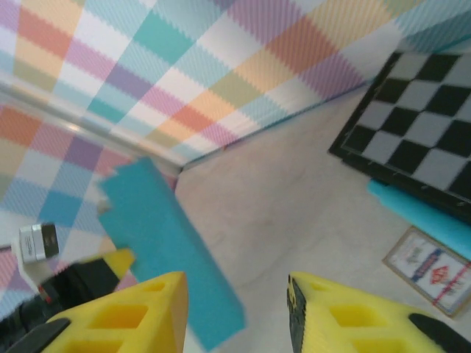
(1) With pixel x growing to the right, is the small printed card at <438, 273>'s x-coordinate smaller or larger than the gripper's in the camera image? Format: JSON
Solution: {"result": "larger"}
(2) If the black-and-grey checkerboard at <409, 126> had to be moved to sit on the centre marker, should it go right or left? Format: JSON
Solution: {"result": "left"}
